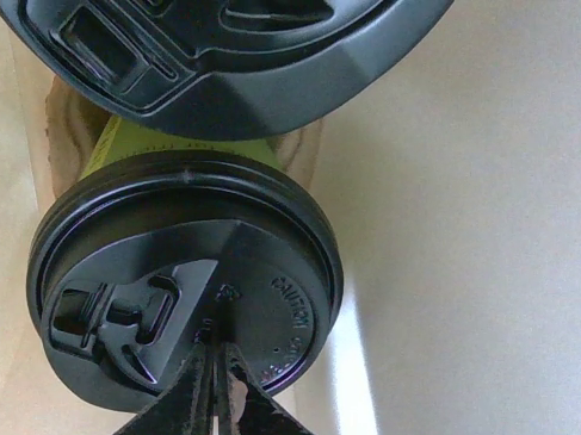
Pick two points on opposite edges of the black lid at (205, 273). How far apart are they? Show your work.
Real size ≈ 9.0 cm
Edges: (29, 297), (338, 256)
Size in pixels = √((338 - 29)² + (297 - 256)²) = 312 px
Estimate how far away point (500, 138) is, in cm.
18.9
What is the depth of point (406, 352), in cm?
26.5
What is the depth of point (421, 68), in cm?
19.4
